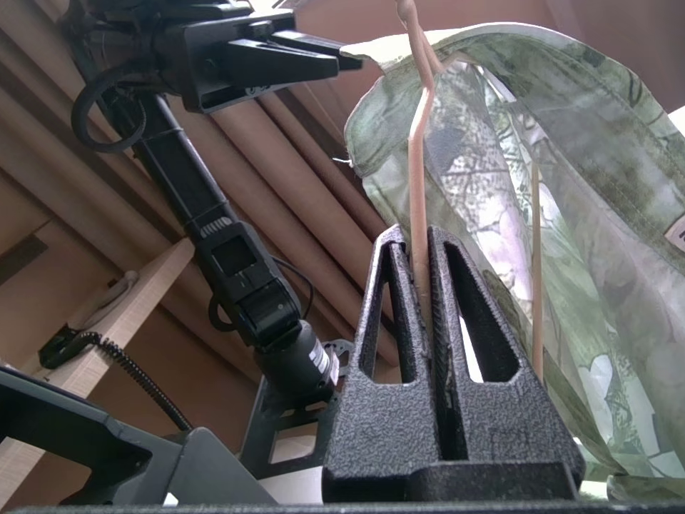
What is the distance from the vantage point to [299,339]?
60.5cm

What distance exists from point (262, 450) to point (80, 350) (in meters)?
0.565

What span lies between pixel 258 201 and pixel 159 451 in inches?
47.06

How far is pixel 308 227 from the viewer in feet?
4.871

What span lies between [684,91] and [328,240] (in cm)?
113.4

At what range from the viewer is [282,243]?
1504 mm

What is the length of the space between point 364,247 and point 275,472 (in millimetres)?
1014

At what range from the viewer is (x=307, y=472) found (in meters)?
0.507

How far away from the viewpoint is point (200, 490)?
299mm

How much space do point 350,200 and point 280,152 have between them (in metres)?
0.267

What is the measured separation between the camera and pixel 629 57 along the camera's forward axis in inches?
47.52

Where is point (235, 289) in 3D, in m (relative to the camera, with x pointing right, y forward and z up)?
(-0.121, 0.536, -0.037)

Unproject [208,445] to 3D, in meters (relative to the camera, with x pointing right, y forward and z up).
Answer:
(-0.089, 0.315, -0.127)

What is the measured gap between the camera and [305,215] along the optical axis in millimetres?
1457

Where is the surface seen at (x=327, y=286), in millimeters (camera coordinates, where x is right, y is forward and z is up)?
(-50, 1572, -100)

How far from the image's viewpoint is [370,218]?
4.911 ft

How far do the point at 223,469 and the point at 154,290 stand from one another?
3.222ft

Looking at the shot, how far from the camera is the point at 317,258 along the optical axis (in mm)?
1531
